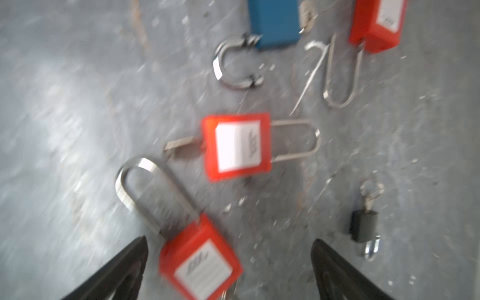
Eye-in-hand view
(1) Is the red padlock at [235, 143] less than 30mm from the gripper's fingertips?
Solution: no
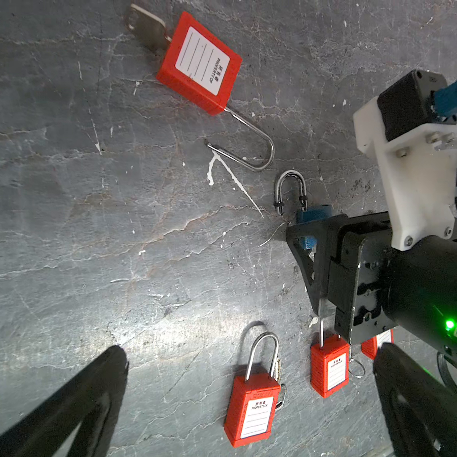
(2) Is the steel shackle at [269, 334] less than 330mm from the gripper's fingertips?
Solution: yes
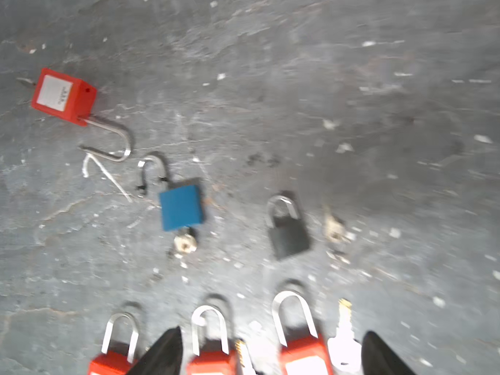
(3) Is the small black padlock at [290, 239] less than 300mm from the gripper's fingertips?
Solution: yes
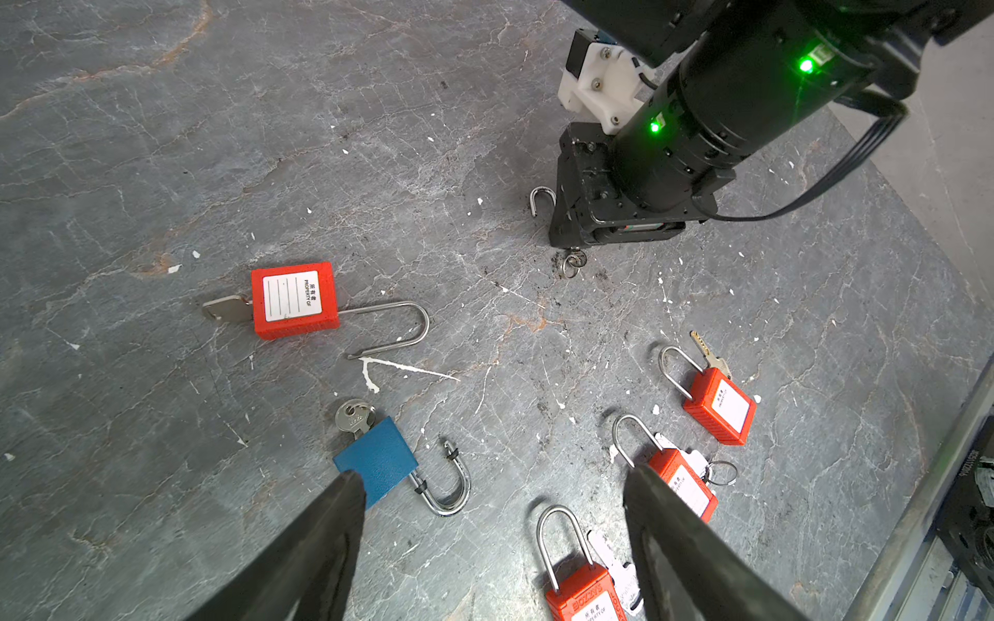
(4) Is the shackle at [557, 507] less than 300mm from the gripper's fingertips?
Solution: yes
